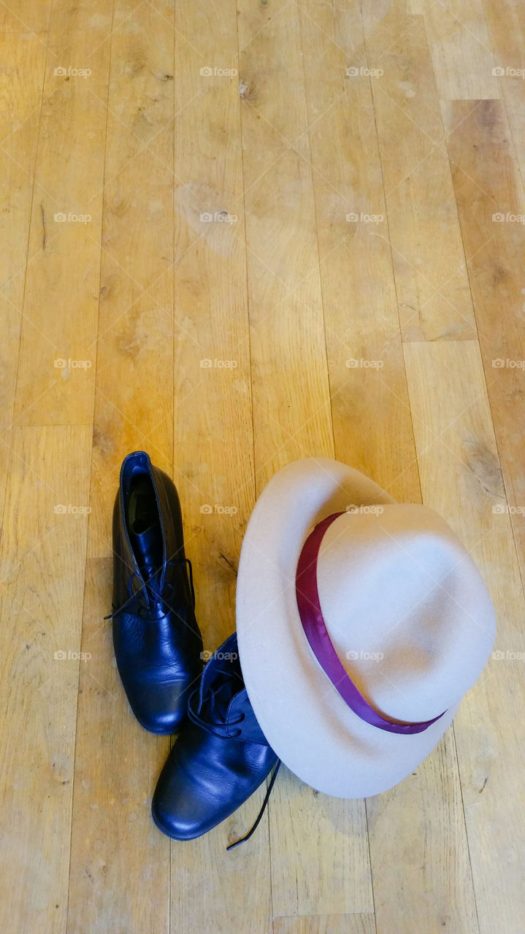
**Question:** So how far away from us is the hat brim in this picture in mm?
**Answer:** 754

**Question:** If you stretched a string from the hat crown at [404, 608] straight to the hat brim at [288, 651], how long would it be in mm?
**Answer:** 108

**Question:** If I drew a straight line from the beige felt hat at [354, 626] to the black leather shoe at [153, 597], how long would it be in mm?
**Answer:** 255

